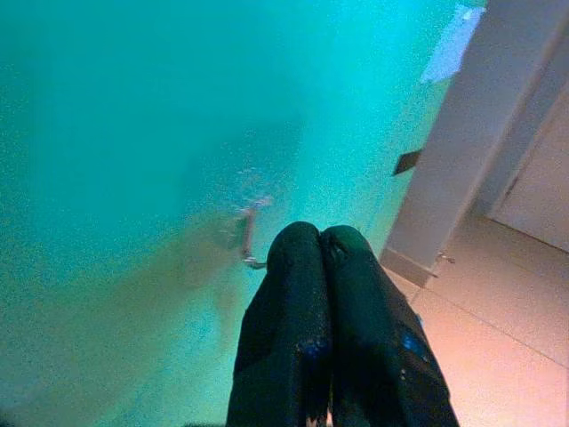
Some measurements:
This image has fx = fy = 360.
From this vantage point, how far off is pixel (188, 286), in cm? About 11.2 cm.
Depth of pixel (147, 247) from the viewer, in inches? 3.6 in, roughly.
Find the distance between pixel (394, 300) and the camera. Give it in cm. Roughly 6.8 cm.
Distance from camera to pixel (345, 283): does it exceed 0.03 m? Yes
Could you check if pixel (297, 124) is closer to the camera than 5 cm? No
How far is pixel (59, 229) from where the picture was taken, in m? 0.071 m.
